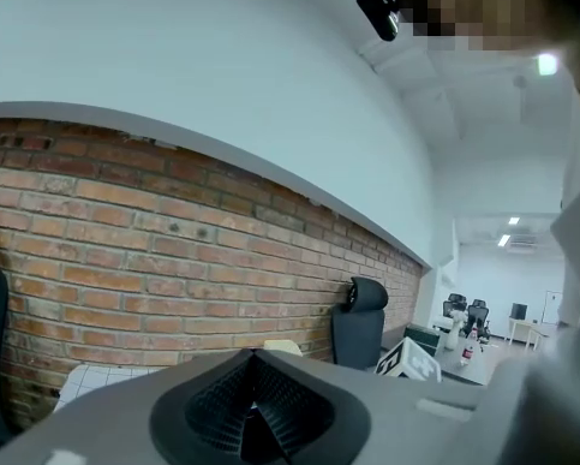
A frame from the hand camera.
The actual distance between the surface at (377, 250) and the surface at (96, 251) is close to 1400 mm.
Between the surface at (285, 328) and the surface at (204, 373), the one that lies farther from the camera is the surface at (285, 328).
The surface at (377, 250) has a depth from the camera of 1195 mm.
